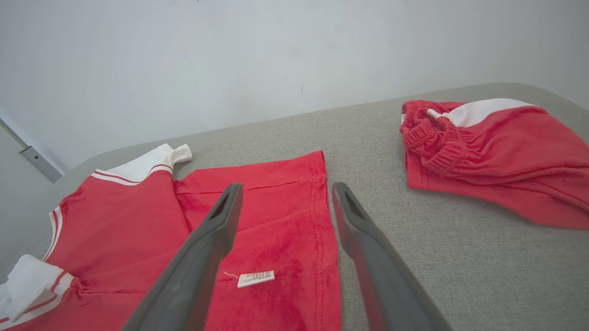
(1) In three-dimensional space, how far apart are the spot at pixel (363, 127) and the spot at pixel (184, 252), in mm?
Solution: Approximately 312 millimeters.
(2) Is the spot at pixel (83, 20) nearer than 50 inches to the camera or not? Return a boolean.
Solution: True
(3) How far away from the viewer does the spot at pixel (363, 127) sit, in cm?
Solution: Approximately 33.8 centimeters.
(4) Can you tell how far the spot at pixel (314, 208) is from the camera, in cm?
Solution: Approximately 22.3 centimeters.
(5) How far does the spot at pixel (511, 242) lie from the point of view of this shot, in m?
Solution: Approximately 0.169 meters.
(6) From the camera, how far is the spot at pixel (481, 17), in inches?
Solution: Approximately 17.0 inches.
